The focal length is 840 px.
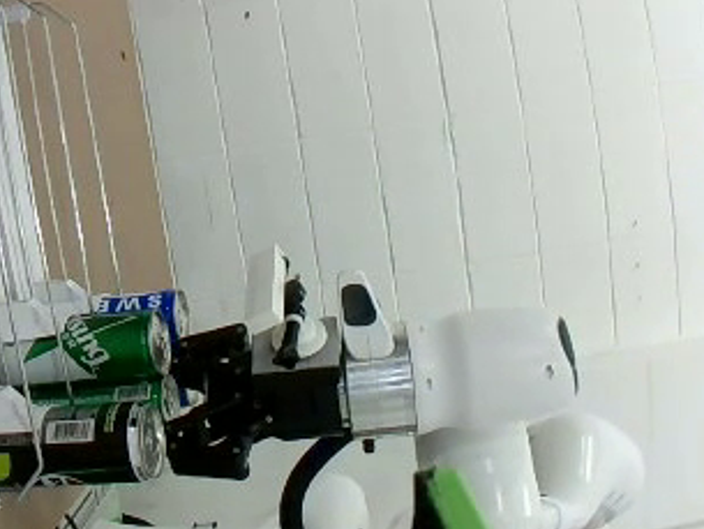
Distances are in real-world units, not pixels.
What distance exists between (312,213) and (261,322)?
1528 mm

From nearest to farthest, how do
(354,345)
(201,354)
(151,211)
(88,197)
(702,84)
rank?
(354,345) < (201,354) < (88,197) < (151,211) < (702,84)

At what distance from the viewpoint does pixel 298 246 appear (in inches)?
82.77

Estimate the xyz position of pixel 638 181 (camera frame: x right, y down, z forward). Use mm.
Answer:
(737, -205, 2060)

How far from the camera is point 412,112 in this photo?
2.052m

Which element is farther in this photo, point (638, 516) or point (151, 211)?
point (638, 516)

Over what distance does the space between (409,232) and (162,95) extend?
709mm

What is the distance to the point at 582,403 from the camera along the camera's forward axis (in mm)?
2110

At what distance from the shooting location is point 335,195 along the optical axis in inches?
82.07

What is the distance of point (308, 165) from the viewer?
207.4 centimetres

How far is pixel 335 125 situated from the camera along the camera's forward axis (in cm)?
205.9

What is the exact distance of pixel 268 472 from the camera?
213.0 cm

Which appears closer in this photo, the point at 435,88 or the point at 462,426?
the point at 462,426

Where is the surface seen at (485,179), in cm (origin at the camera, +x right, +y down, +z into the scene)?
(33.7, -21.0, 207.1)

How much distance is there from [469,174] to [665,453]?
0.921 meters

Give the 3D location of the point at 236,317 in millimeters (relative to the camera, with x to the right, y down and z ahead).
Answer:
(-294, 137, 2130)

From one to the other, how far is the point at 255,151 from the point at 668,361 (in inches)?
47.30

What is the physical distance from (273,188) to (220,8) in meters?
0.474

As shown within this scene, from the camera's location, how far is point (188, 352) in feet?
2.158

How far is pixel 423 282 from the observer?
2.111 meters

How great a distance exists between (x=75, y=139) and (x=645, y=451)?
70.40 inches

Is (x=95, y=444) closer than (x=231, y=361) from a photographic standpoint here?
Yes

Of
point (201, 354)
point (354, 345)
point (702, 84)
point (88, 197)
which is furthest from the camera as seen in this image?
point (702, 84)
